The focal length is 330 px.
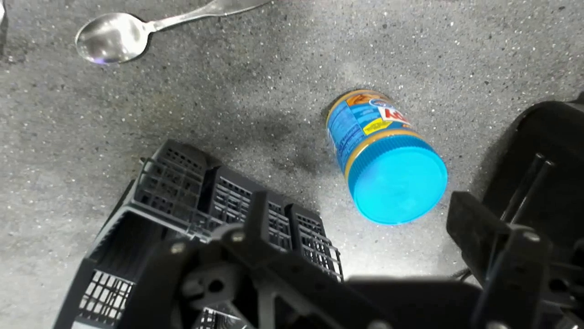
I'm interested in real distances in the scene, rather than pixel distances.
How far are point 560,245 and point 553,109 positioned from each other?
13.9 centimetres

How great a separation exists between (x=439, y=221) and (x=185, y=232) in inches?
13.20

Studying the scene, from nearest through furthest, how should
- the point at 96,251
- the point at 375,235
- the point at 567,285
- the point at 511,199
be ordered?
the point at 567,285
the point at 96,251
the point at 511,199
the point at 375,235

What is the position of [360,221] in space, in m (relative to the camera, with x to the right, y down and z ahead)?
(0.085, 0.072, 0.431)

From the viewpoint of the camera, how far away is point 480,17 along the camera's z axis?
31.4 cm

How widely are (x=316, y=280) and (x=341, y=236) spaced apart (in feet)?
1.196

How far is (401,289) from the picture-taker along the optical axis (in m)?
0.092

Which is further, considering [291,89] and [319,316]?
[291,89]

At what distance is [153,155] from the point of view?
0.322 m

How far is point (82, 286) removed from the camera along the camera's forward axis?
0.812ft

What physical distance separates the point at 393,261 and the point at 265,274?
1.399ft

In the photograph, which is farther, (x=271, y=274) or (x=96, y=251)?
(x=96, y=251)

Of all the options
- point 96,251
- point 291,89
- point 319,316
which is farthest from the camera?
point 291,89

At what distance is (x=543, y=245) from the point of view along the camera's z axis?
11.0cm

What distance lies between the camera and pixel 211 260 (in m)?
0.111

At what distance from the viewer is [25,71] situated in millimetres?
299

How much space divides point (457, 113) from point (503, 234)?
27.3cm

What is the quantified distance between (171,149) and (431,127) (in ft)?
0.909

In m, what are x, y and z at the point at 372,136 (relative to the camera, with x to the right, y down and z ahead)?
(0.060, -0.022, 0.255)

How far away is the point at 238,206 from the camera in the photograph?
1.052ft

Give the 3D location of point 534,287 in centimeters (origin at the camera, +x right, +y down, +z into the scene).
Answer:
(6.0, 3.1, 8.5)

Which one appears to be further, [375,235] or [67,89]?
[375,235]

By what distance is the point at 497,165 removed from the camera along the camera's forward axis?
407mm
